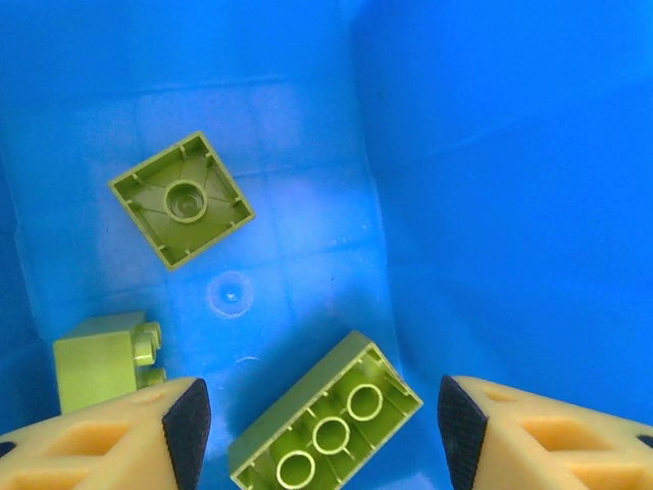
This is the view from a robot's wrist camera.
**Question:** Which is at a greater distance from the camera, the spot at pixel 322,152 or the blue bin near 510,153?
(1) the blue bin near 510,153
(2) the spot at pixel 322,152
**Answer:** 2

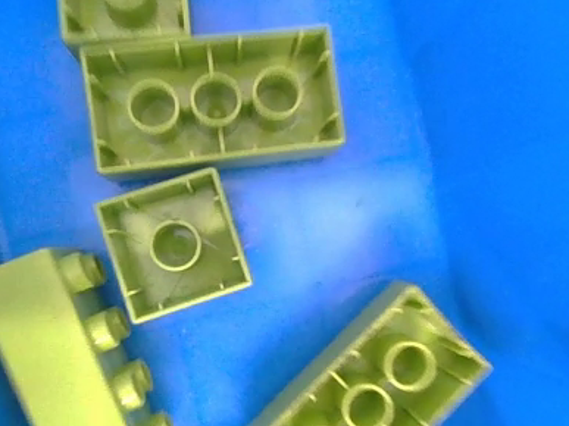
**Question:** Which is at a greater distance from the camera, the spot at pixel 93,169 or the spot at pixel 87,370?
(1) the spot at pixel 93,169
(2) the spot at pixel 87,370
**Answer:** 1

